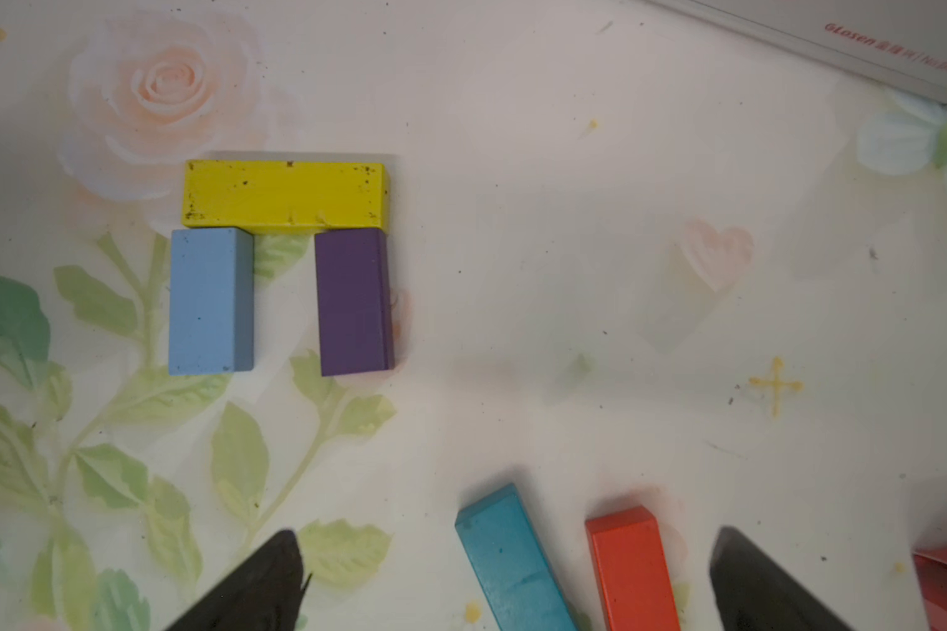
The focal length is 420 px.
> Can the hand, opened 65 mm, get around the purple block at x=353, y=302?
yes
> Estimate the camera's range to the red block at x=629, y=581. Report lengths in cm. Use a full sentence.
The camera sees the red block at x=629, y=581 at a depth of 17.9 cm.
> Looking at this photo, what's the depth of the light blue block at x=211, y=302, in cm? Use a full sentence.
The light blue block at x=211, y=302 is at a depth of 18.3 cm.
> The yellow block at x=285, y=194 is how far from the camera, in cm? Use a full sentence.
From where the picture was taken, the yellow block at x=285, y=194 is about 18.8 cm away.
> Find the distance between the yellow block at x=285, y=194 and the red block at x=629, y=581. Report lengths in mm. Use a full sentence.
A straight line from the yellow block at x=285, y=194 to the red block at x=629, y=581 would be 218 mm long.
